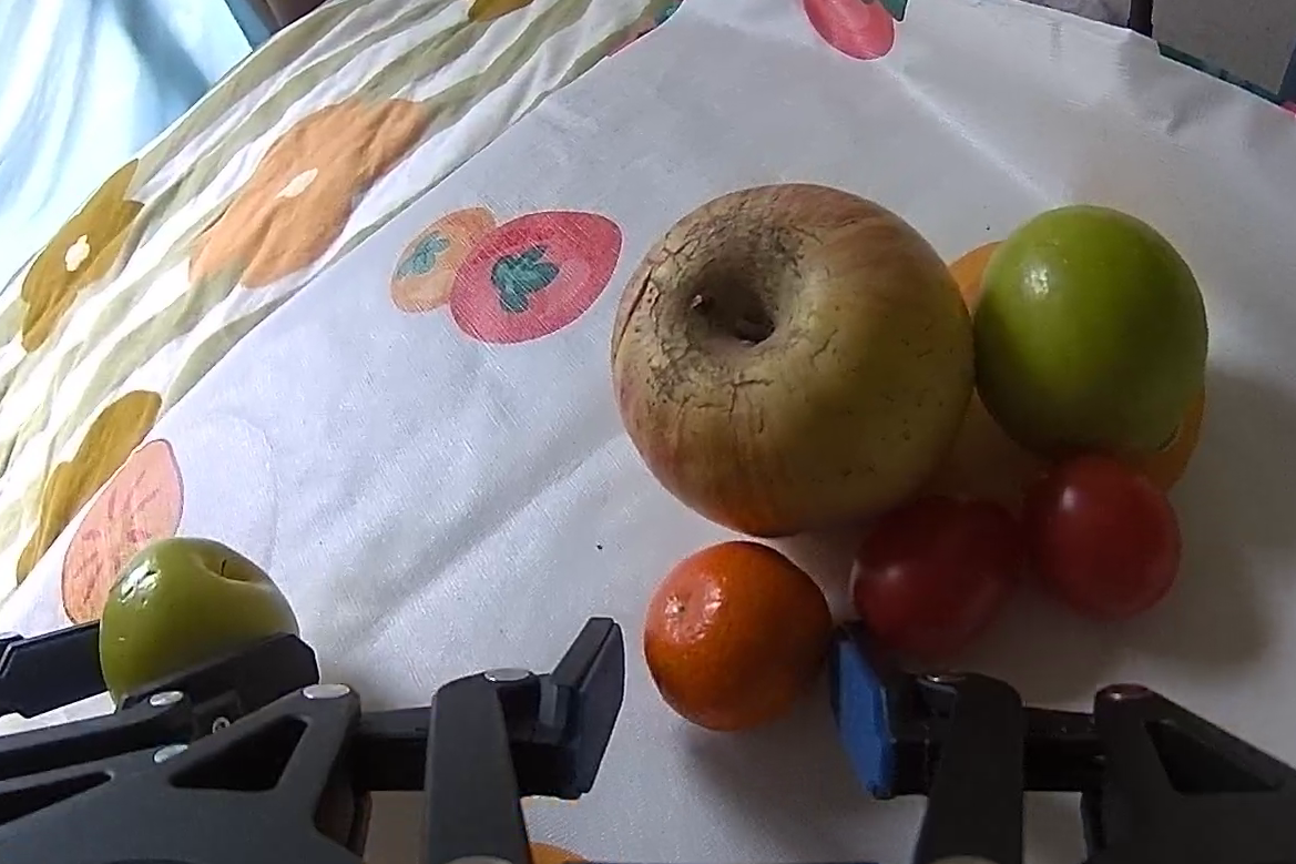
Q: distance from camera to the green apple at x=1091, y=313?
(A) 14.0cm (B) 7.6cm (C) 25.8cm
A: (A) 14.0cm
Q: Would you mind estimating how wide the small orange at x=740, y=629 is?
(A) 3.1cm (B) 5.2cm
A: (A) 3.1cm
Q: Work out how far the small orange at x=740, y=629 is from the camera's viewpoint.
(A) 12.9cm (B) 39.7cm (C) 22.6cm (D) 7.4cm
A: (A) 12.9cm
